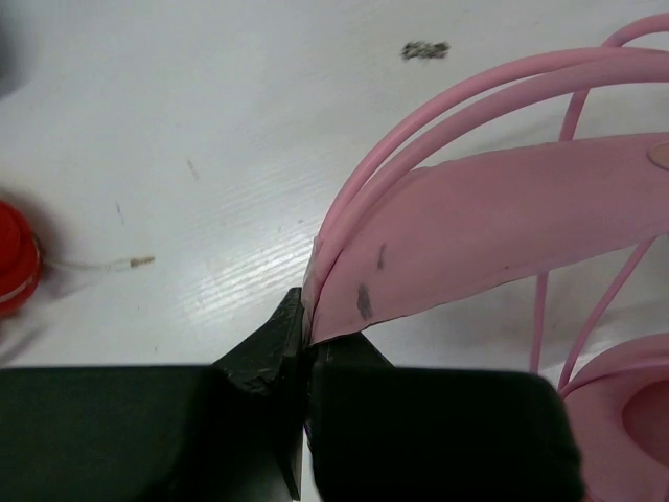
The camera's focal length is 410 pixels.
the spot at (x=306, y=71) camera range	27.3 cm
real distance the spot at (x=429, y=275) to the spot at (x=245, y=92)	23.2 cm
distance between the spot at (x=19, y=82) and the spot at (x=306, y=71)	21.7 cm
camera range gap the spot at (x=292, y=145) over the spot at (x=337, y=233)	16.6 cm
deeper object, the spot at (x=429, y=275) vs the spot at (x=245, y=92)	The spot at (x=245, y=92)
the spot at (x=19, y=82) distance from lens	30.2 cm
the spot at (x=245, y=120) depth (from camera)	28.1 cm
